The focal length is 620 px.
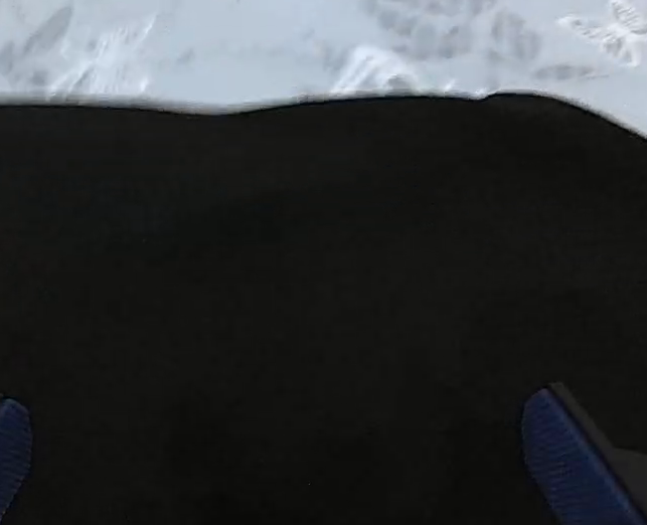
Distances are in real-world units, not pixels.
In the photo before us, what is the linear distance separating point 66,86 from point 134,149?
90mm

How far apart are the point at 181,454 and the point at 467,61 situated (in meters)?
0.219

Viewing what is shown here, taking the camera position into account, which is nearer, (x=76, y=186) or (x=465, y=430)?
(x=465, y=430)

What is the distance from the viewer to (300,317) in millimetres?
183

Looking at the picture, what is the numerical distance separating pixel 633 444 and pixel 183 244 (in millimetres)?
152

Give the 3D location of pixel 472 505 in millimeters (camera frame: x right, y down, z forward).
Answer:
(41, 66, 156)

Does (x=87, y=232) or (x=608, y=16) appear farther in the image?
(x=608, y=16)

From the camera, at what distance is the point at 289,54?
11.25 inches

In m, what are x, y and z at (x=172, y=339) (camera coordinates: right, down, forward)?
(-0.045, 0.023, 0.180)

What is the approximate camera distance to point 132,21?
30.8 cm

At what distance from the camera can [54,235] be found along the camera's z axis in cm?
19.9

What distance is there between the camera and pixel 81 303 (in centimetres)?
18.6

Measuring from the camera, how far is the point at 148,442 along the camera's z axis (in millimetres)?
165

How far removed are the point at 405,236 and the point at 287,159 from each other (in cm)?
5.0

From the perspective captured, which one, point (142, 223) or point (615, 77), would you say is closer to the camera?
point (142, 223)

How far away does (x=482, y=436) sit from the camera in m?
0.165

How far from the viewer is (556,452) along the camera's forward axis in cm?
9.8

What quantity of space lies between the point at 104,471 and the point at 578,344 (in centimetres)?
14.2

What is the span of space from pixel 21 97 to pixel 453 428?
0.247m

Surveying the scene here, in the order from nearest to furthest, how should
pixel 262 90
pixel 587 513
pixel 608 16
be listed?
pixel 587 513 → pixel 262 90 → pixel 608 16

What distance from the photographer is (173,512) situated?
0.506 ft

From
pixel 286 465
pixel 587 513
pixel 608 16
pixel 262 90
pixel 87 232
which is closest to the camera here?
pixel 587 513

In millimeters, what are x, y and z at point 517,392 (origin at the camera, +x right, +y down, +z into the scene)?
(56, 38, 170)
